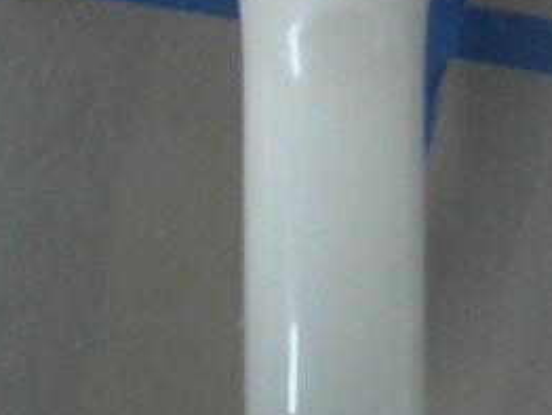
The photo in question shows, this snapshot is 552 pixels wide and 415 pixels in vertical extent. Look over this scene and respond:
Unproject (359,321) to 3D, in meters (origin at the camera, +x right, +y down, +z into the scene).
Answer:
(0.011, 0.014, 0.125)

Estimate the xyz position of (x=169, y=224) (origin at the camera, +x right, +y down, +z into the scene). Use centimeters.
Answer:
(-2.1, 0.3, 19.3)

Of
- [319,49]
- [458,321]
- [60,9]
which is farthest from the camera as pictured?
[458,321]

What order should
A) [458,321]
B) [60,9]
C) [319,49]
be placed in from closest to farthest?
[319,49] → [60,9] → [458,321]

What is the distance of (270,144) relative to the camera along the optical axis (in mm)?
127

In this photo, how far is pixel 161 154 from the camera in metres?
0.187

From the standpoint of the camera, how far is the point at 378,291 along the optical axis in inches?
4.94

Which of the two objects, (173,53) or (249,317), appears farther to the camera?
(173,53)

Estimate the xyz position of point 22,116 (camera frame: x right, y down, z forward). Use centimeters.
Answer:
(-4.8, -1.7, 18.4)

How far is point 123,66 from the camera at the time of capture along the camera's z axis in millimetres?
181

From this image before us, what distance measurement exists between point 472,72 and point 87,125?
0.239 feet

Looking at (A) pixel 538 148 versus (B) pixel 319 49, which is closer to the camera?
(B) pixel 319 49

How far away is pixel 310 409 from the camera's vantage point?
126 mm

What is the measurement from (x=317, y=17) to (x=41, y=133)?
80 millimetres

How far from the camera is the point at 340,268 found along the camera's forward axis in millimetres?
125

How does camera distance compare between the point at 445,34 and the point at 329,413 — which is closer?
the point at 329,413

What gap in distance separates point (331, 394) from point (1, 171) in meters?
0.092

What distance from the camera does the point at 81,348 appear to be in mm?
203

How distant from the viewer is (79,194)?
0.190m

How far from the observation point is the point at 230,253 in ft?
0.641

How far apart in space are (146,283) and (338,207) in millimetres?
82

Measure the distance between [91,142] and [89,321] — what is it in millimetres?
39

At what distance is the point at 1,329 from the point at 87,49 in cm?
6.3
